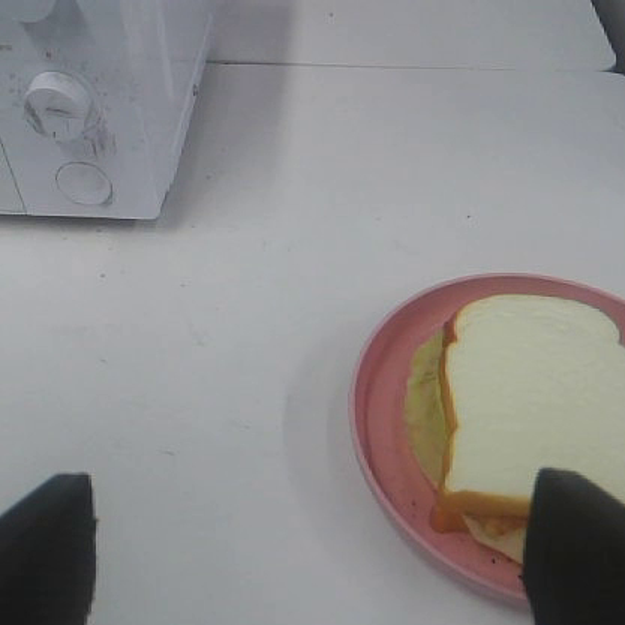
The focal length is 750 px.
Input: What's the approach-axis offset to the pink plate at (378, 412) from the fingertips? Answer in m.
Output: About 0.273 meters.
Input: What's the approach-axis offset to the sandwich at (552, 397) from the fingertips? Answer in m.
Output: About 0.238 meters.
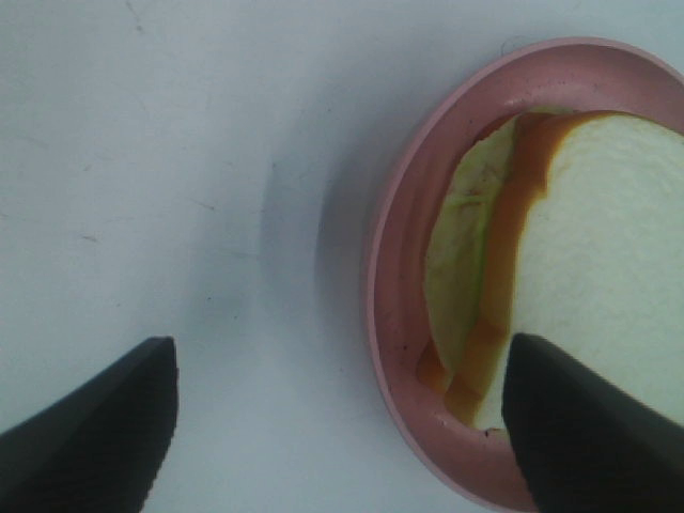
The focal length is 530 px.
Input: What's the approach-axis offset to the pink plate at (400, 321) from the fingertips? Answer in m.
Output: About 0.102 meters.
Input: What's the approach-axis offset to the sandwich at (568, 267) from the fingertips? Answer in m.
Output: About 0.087 meters.
